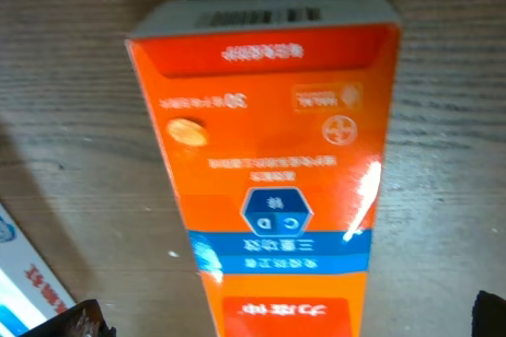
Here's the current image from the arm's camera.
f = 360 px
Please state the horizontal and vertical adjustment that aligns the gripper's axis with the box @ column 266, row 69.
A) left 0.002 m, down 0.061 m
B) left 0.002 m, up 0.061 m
B
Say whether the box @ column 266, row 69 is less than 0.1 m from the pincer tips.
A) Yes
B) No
A
